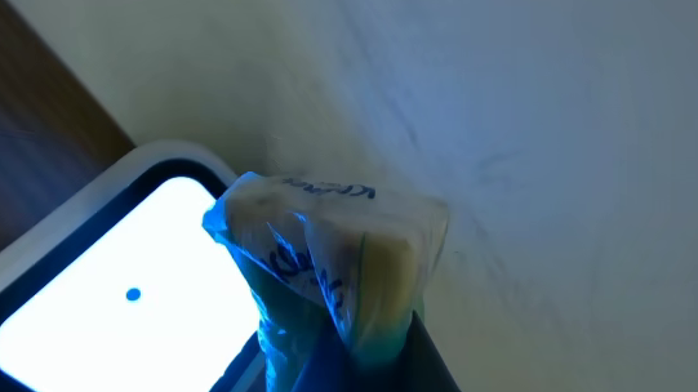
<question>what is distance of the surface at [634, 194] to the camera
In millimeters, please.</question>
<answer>approximately 154 millimeters</answer>
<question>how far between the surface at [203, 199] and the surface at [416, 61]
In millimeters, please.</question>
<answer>approximately 94 millimeters</answer>
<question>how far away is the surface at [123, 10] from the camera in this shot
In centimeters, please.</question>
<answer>approximately 18.9 centimeters</answer>
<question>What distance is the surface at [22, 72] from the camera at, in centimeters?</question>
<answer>approximately 19.8 centimeters</answer>
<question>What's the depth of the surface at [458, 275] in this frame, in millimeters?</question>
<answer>approximately 206 millimeters</answer>
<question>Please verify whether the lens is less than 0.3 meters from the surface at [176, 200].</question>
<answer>yes</answer>
